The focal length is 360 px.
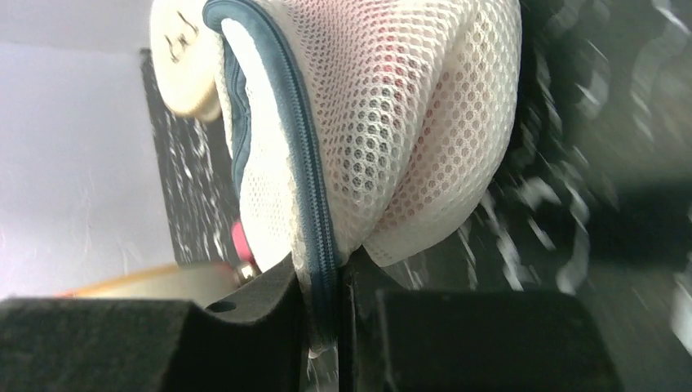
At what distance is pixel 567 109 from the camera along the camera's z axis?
0.158 m

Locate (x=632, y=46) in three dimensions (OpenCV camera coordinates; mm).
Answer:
(113, -60, 138)

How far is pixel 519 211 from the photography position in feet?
0.592

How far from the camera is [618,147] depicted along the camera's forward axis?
5.74 inches

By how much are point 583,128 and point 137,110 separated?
0.775 metres

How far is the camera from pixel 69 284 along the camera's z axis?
24.77 inches

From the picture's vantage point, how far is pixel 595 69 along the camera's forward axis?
0.486 feet

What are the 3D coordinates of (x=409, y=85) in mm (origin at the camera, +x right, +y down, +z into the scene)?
(20, -37, 113)

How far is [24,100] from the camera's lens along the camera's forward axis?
0.599 meters

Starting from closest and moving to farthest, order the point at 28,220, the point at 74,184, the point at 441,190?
1. the point at 441,190
2. the point at 28,220
3. the point at 74,184

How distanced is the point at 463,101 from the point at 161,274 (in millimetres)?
301

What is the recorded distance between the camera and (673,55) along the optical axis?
13.0 cm

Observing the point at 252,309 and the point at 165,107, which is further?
the point at 165,107

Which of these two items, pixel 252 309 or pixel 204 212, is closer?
pixel 252 309

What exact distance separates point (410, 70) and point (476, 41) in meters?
0.031

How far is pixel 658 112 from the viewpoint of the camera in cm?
13.5

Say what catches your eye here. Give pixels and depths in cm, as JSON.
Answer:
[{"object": "bra", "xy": [391, 65], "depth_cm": 11.4}]

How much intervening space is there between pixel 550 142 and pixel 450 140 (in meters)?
0.067
